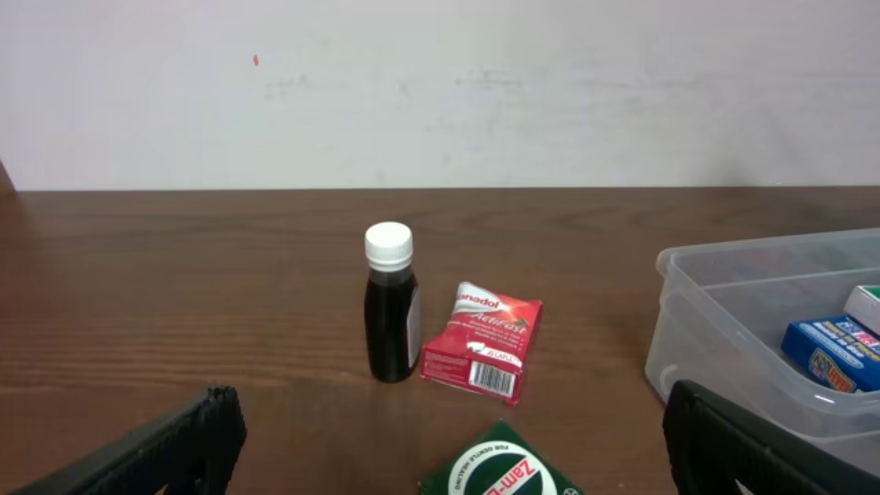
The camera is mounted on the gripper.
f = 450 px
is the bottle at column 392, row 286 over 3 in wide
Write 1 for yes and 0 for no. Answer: 0
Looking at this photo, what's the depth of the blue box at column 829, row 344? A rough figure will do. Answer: about 12 in
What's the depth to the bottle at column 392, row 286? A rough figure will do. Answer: about 11 in
